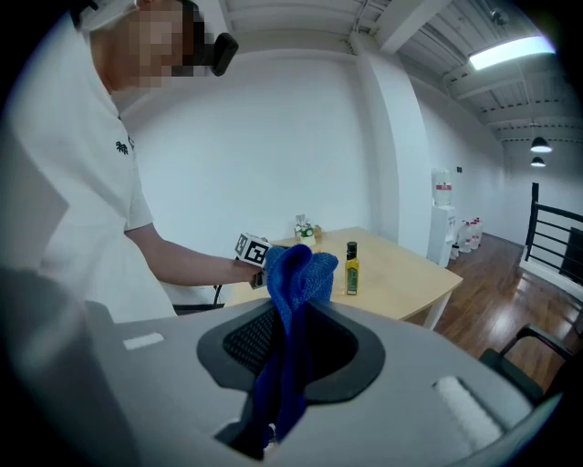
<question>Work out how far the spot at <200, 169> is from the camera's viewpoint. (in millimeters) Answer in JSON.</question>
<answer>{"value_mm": 1041}</answer>
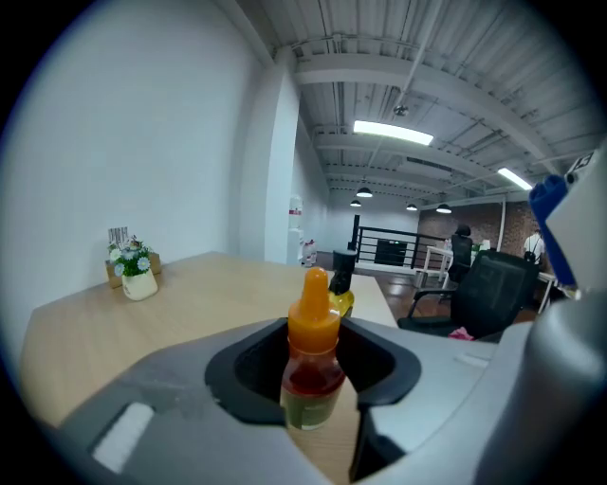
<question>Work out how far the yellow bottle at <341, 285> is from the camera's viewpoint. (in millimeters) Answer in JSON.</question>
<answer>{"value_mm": 189}</answer>
